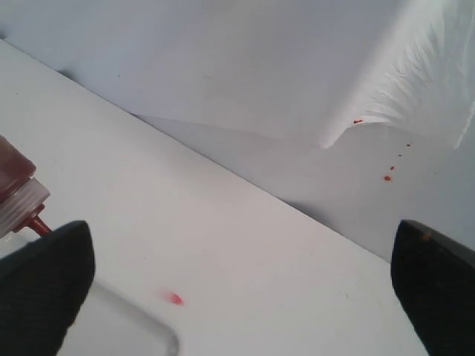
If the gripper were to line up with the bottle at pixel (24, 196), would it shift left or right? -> left
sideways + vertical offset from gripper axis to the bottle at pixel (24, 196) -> left 16.1 centimeters, down 4.7 centimeters
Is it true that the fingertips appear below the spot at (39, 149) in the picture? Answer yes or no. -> yes
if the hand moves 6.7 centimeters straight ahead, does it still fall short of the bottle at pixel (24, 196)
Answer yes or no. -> yes
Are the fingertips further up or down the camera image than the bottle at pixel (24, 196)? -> down
